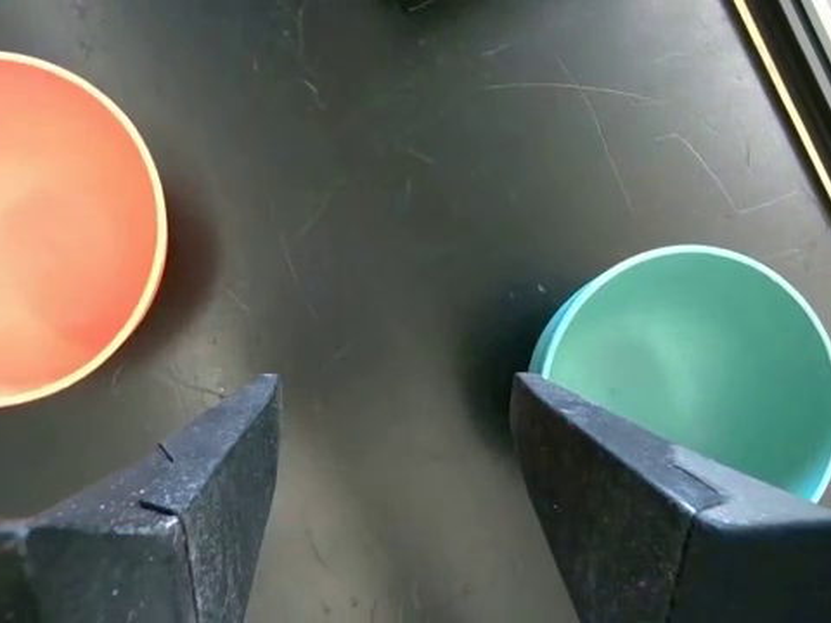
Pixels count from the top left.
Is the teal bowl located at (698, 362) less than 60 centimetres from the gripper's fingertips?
yep
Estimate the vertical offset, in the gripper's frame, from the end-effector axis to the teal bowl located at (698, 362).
down 8.3 centimetres
